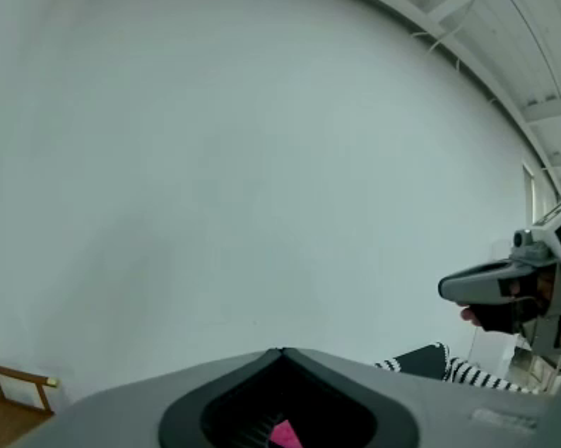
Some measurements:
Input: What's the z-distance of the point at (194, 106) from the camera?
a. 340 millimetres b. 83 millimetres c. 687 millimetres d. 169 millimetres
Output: c.
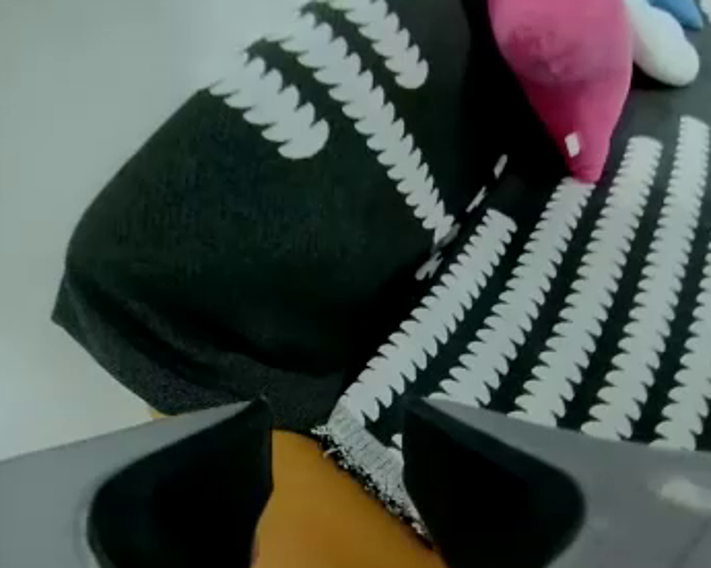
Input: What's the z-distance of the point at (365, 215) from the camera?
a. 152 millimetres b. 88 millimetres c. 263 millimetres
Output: c.
